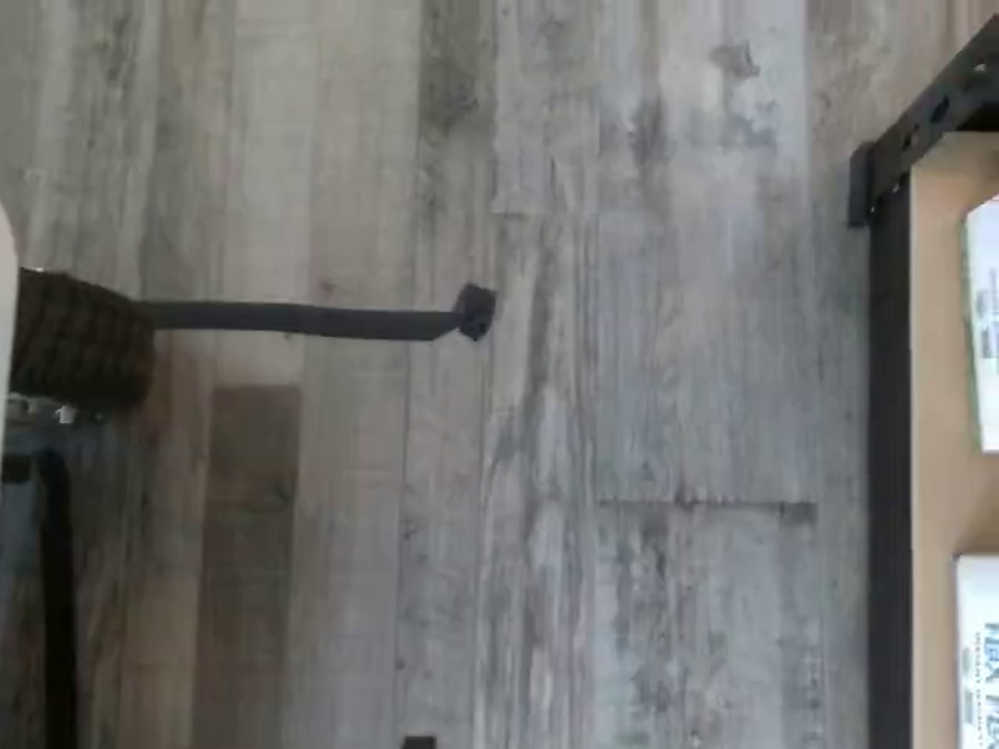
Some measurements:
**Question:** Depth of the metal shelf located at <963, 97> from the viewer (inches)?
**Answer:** 17.3 inches

